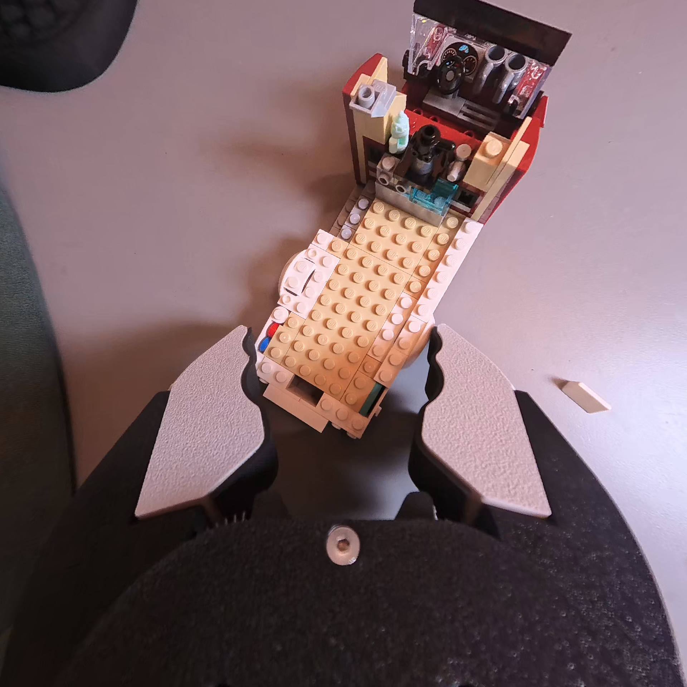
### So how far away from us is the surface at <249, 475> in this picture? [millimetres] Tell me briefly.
68 millimetres or so.

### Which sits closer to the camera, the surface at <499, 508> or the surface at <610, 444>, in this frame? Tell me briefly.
The surface at <499, 508> is nearer.

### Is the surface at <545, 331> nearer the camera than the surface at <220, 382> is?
No

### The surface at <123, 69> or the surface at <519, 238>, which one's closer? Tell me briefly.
The surface at <519, 238>.

